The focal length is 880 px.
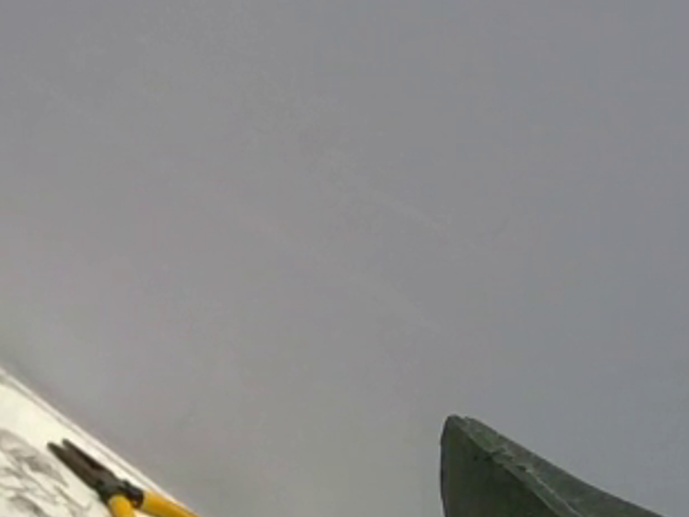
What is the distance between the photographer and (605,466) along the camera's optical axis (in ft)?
2.096

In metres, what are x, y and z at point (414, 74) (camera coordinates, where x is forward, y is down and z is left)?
(0.659, -0.131, -0.048)

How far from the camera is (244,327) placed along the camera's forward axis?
2.309 feet

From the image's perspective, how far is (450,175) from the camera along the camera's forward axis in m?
0.656

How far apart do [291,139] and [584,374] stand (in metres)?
0.274

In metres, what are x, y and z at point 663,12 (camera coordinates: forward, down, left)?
(0.615, -0.157, -0.203)

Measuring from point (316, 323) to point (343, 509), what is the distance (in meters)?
0.149

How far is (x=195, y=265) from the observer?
28.04 inches

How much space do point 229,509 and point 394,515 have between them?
0.139m

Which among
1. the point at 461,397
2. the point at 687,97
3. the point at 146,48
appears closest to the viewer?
the point at 687,97

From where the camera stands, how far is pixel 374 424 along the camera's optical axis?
681 mm

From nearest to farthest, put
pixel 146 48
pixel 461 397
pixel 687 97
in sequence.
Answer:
pixel 687 97, pixel 461 397, pixel 146 48

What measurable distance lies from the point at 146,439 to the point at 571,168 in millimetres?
400

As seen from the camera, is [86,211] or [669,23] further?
[86,211]

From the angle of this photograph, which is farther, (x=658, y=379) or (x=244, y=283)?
(x=244, y=283)

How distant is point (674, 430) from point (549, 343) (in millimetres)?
100

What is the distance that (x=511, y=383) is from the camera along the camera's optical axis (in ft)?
2.142

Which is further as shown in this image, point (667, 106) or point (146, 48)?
point (146, 48)

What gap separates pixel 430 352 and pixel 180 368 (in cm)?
20.8

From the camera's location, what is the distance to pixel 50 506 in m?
0.607

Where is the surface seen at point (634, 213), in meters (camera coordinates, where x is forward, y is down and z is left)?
(0.626, -0.028, -0.191)

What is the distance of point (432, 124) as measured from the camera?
2.157 feet

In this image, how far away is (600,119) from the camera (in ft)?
2.062
